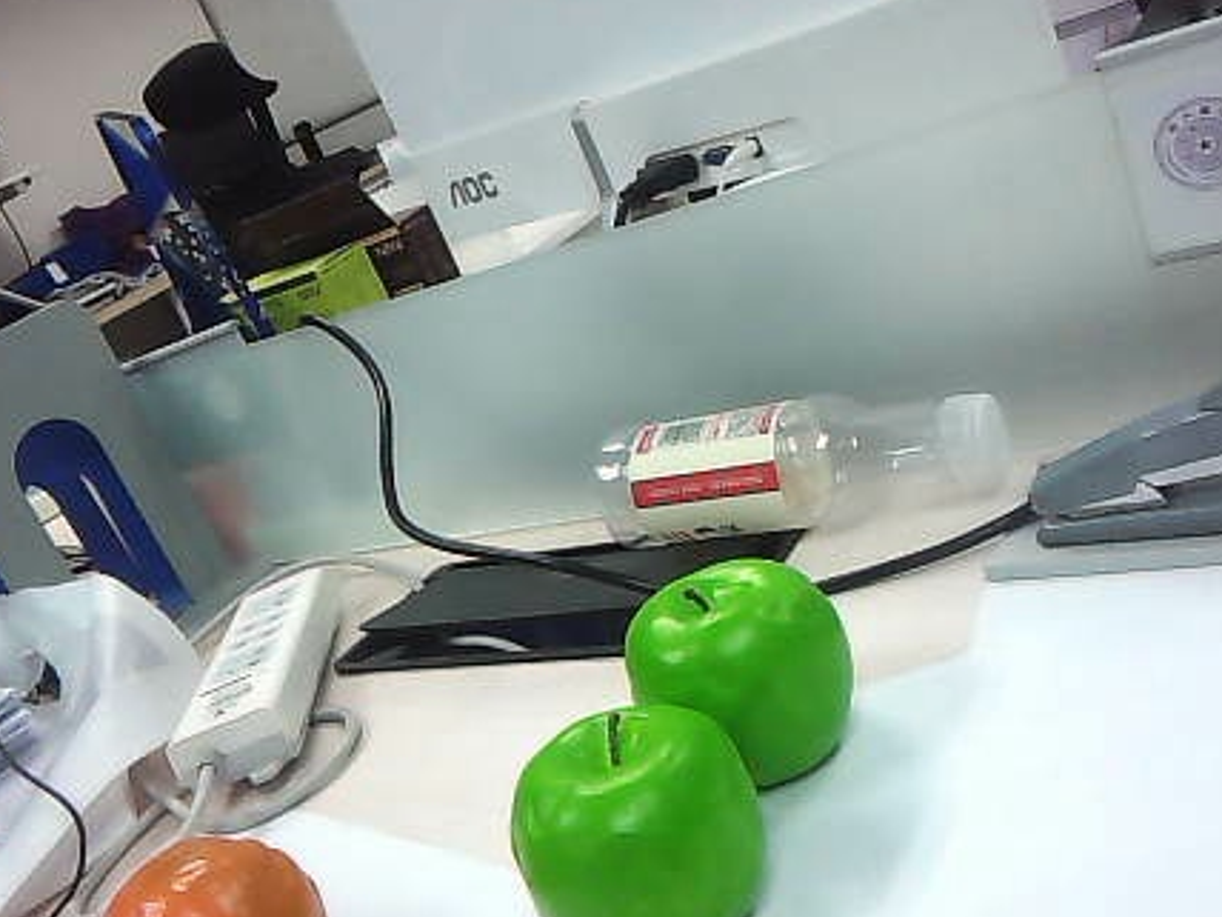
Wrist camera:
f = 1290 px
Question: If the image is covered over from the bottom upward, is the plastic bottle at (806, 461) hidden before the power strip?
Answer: no

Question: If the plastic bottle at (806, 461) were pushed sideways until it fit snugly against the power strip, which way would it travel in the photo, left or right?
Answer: left

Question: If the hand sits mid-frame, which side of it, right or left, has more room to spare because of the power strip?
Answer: right

